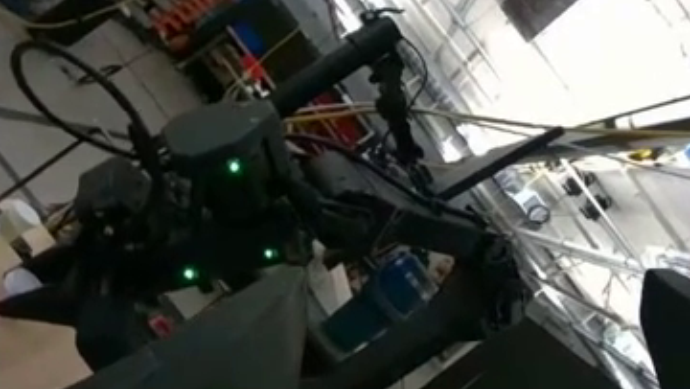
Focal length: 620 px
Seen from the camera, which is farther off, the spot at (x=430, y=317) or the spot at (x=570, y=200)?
The spot at (x=570, y=200).
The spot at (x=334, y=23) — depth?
Approximately 4.7 meters.
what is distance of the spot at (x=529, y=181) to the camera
Approximately 5.0 meters.
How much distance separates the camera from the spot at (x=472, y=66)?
Approximately 4.8 meters.
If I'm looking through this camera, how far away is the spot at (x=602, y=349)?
Approximately 4.7 meters.
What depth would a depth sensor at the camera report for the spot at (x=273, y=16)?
Approximately 4.6 meters.
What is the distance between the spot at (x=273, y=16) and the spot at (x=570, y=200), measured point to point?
Approximately 2.7 meters.
